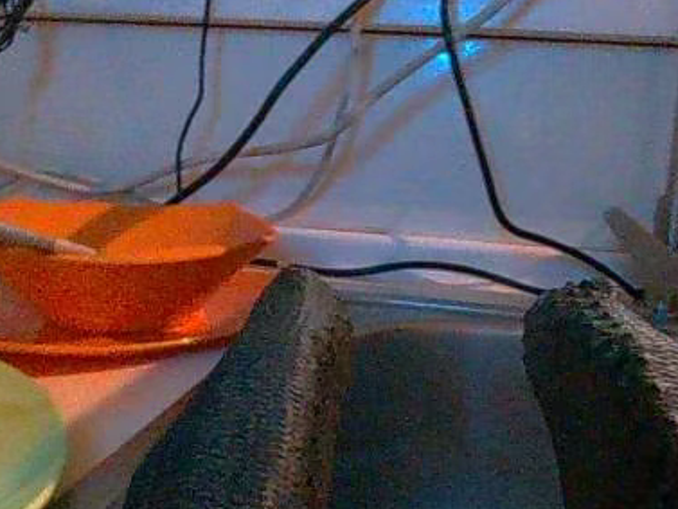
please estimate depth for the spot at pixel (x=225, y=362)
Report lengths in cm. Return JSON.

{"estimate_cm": 7.9}

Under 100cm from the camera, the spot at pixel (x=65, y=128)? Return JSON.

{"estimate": true}

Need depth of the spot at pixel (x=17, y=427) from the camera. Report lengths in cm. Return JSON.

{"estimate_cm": 27.8}

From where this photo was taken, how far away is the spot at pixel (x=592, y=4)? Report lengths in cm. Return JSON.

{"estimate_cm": 50.2}

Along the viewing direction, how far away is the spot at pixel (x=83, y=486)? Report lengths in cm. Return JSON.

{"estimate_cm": 26.2}

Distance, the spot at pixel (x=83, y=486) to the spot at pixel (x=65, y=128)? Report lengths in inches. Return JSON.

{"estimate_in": 16.8}

